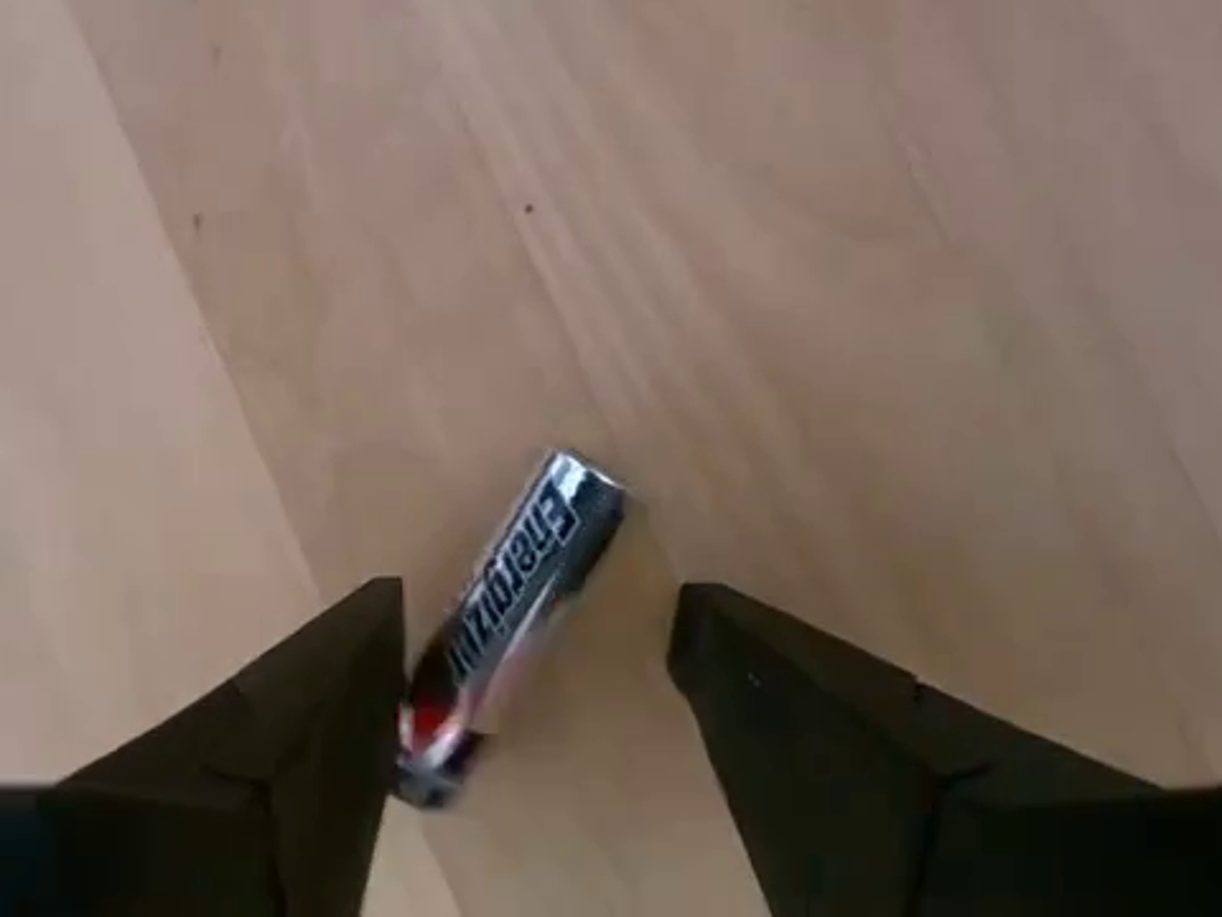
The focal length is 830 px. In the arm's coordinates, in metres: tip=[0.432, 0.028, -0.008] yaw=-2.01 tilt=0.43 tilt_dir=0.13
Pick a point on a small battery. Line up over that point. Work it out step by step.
Small battery: at (561, 526)
Going straight down, the gripper lands at: (567, 611)
Error right in the picture ≈ 0.000 m
Error up in the picture ≈ 0.011 m
Picture right, in the arm's axes = (cos(yaw), sin(yaw)) = (cos(-2.01), sin(-2.01)) = (-0.425, -0.905)
Picture up, in the arm's axes = (-sin(yaw), cos(yaw)) = (0.905, -0.425)
Move = error right × picture right + error up × picture up = 0.000 × (-0.425, -0.905) + 0.011 × (0.905, -0.425) = (0.010, -0.005) m
Target = tip + move = (0.432, 0.028) + (0.010, -0.005) = (0.442, 0.023) m
Length of the move = √(0.010² + (-0.005)²) = 0.011 m
Lined up already (within 0.02 m)? 0.011 < 0.02, so yes
